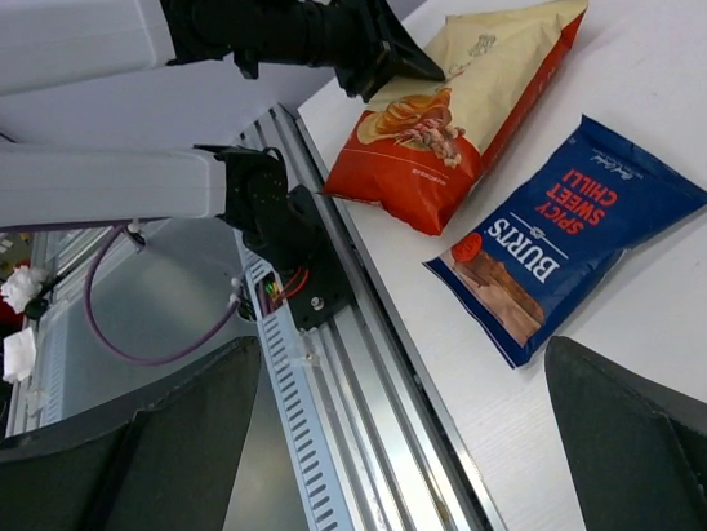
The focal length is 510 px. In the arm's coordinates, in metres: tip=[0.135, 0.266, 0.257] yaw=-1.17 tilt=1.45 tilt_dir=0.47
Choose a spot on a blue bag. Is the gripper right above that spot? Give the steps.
Blue bag: at (603, 195)
Going straight down, the gripper lands at: (585, 481)
Error right in the picture ~ 0.058 m
Error up in the picture ~ 0.199 m
Picture right, in the arm's axes = (cos(yaw), sin(yaw)) = (cos(-1.17), sin(-1.17)) = (0.390, -0.921)
Picture up, in the arm's axes = (-sin(yaw), cos(yaw)) = (0.921, 0.390)
Move = error right * picture right + error up * picture up = 0.058 * (0.390, -0.921) + 0.199 * (0.921, 0.390) = (0.206, 0.024) m
Goal = tip + move = (0.135, 0.266) + (0.206, 0.024) = (0.341, 0.290) m
Distance to move = sqrt(0.206**2 + 0.024**2) = 0.207 m
Lined up (within 0.02 m)? 0.207 >= 0.02, so no
